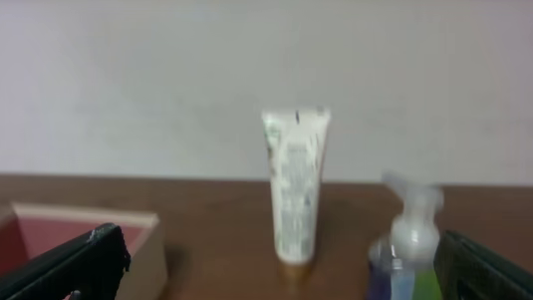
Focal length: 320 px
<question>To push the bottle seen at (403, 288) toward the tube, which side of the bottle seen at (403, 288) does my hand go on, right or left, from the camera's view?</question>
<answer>Right</answer>
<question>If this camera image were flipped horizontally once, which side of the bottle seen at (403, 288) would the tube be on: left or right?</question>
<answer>Right</answer>
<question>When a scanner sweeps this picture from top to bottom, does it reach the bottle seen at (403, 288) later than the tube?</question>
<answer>Yes</answer>
